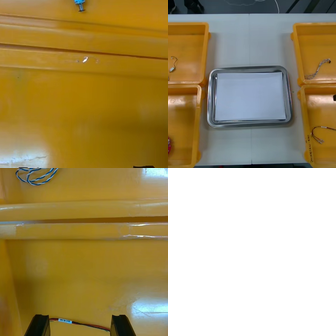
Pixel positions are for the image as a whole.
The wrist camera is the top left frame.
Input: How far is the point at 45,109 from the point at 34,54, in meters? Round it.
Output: 0.10 meters
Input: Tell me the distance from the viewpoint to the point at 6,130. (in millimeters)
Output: It's roughly 245 millimeters from the lens.
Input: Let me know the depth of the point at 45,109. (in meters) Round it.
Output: I'd say 0.24 meters.
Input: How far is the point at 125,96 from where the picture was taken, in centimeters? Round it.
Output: 24 centimeters, roughly.
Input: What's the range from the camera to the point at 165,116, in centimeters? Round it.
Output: Depth: 24 centimeters.
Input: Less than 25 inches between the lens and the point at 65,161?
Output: yes
